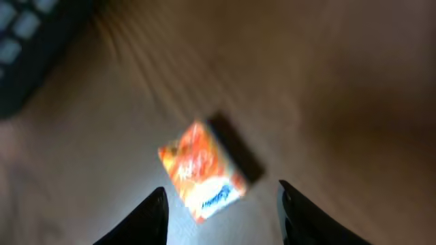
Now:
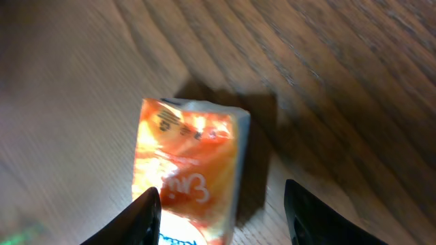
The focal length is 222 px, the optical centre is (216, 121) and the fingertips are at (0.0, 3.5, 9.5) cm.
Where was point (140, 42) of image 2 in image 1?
[157, 98]
